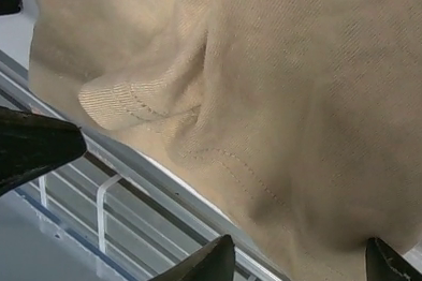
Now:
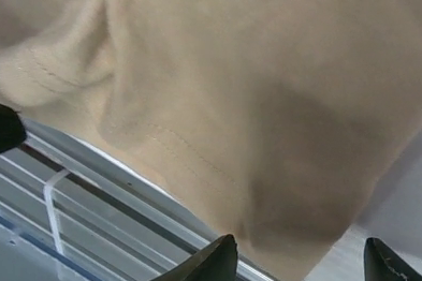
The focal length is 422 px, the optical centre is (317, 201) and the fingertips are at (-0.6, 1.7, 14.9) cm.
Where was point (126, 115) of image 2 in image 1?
[201, 142]
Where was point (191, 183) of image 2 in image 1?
[246, 205]
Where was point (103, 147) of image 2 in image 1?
[167, 165]
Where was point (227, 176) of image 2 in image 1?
[284, 204]
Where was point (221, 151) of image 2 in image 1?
[283, 181]
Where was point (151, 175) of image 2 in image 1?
[211, 195]
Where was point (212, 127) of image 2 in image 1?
[277, 158]
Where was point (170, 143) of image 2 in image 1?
[234, 168]
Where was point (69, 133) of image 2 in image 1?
[137, 149]
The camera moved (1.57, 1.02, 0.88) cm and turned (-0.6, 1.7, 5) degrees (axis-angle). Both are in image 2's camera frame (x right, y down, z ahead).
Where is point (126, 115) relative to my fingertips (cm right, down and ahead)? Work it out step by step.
Match in image 1: (201, 142)
Lens distortion: small
Corrected for the turn = (201, 142) rotated by (0.6, -1.7, -5) degrees = (182, 148)
Shift in x = 182 - 126 = 56 px
Pixels from centre = 182 - 317 = -135 px
Depth = (focal length * move right - pixels from centre * move ahead) / shift = (422 * 1.57 - (-135) * 0.88) / 56 = (662.54 - (-118.8)) / 56 = 781.34 / 56 = 14.0 cm
Right of the camera = (x - centre x) * depth / focal length = (126 - 317) * 14.0 / 422 = -6.3 cm
Down from the camera = (y - centre y) * depth / focal length = (115 - 201) * 14.0 / 422 = -2.9 cm
From the fingertips = (right, down, depth) - fingertips = (-6.3, -2.9, 14.0) - (-0.6, 1.7, 14.9) = (-5.7, -4.6, -0.9) cm
Between the fingers? no
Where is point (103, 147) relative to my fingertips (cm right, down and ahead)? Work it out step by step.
Match in image 1: (167, 165)
Lens distortion: small
Corrected for the turn = (167, 165) rotated by (0.6, -1.7, -5) degrees = (150, 174)
Shift in x = 150 - 103 = 47 px
Pixels from centre = 150 - 317 = -167 px
Depth = (focal length * move right - pixels from centre * move ahead) / shift = (422 * 1.57 - (-167) * 0.88) / 47 = (662.54 - (-146.96)) / 47 = 809.5 / 47 = 17.2 cm
Right of the camera = (x - centre x) * depth / focal length = (103 - 317) * 17.2 / 422 = -8.7 cm
Down from the camera = (y - centre y) * depth / focal length = (147 - 201) * 17.2 / 422 = -2.2 cm
From the fingertips = (right, down, depth) - fingertips = (-8.7, -2.2, 17.2) - (-0.6, 1.7, 14.9) = (-8.1, -3.9, 2.3) cm
Between the fingers? no
